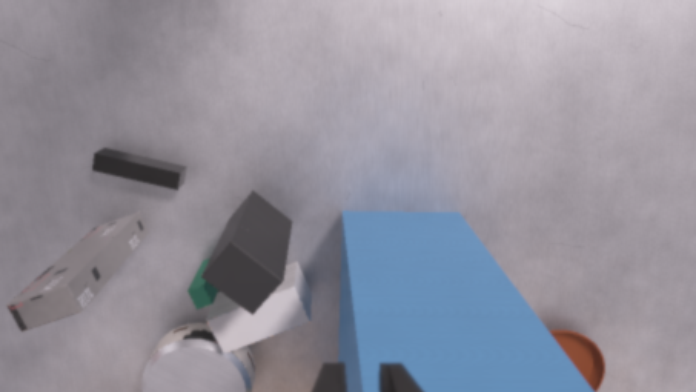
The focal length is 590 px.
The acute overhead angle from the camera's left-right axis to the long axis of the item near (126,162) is 14 degrees.
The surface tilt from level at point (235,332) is 0 degrees.
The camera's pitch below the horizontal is 74 degrees.
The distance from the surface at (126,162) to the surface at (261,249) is 12.9 cm.
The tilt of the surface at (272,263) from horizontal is 89 degrees.
